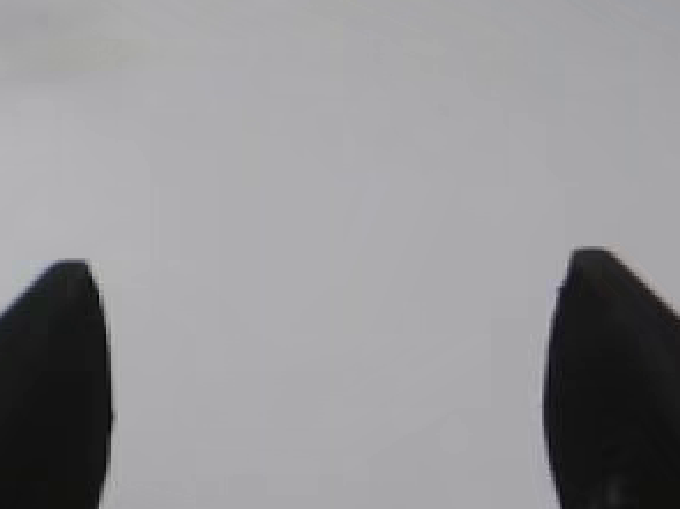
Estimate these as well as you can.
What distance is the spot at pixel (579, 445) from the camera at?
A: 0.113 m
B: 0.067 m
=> A
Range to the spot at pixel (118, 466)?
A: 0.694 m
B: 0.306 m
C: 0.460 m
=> B
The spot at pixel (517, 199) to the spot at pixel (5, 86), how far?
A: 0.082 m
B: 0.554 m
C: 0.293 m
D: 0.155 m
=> D
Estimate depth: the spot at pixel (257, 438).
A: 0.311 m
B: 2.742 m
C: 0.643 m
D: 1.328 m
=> A
